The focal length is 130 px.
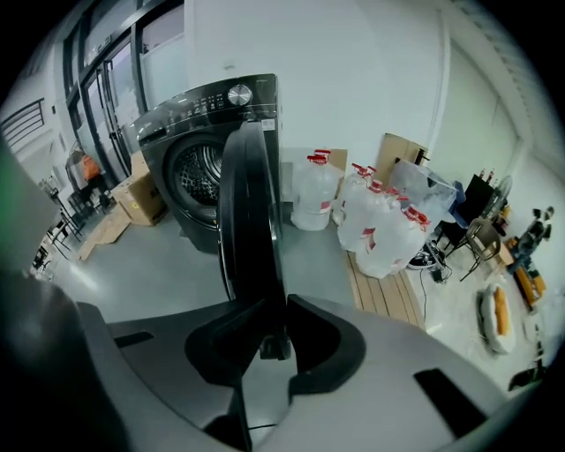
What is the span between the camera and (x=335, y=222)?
102.1 centimetres

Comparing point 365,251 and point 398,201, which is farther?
point 365,251

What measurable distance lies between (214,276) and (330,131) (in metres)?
1.387

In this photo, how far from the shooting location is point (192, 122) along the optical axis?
12.05 inches

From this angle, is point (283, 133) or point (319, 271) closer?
point (319, 271)

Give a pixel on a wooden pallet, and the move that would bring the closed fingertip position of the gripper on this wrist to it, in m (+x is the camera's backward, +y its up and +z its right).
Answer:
(386,299), offset (-0.530, -0.388, 0.665)

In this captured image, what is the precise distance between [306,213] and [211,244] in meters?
0.642

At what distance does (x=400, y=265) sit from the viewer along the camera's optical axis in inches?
25.85

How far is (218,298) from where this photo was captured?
2.108 feet

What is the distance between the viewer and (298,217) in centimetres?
94.7

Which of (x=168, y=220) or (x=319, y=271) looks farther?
(x=168, y=220)

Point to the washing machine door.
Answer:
(252, 222)

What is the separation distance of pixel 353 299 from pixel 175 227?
57.58 inches

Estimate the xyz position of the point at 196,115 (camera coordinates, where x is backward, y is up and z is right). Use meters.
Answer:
(-0.293, 0.346, -0.254)

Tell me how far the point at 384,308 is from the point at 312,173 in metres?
0.911

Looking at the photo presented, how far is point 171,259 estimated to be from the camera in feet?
2.607

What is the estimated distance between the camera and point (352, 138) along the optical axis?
3.095 ft

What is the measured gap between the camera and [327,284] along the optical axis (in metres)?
0.683

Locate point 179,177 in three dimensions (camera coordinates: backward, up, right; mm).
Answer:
(-497, 229, -451)
